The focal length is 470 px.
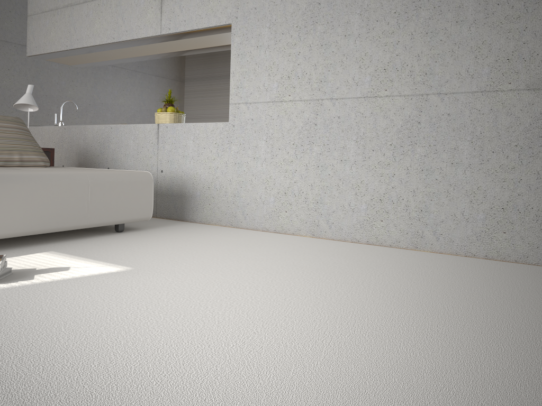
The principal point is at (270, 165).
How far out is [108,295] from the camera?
7.15 ft

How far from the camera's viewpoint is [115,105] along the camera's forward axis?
28.5 ft

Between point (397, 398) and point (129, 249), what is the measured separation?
2.39 metres

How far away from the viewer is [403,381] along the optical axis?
141cm

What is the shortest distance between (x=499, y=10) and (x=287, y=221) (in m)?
2.33

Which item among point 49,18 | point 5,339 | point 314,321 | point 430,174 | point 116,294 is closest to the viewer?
point 5,339

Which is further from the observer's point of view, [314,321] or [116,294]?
[116,294]

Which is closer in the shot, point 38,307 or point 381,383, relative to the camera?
point 381,383

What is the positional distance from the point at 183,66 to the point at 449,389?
960cm

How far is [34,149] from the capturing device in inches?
177

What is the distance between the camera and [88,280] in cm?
242

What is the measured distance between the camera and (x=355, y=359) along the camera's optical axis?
155cm

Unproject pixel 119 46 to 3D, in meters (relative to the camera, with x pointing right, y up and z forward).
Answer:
(-1.81, 1.42, 5.59)

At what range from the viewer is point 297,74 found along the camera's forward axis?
412 centimetres

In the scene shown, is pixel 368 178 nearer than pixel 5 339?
No

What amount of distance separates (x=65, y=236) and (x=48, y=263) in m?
0.98

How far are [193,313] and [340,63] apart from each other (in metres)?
2.61

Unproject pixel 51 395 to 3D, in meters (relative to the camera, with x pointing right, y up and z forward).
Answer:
(-0.59, -0.62, 1.26)

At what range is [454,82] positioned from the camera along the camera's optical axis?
11.2ft

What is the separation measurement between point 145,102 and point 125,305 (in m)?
7.75

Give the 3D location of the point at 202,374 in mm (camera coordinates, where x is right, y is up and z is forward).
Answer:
(-207, -631, 1415)

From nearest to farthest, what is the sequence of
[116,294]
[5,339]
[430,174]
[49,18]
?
[5,339] → [116,294] → [430,174] → [49,18]

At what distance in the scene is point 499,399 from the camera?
131 cm
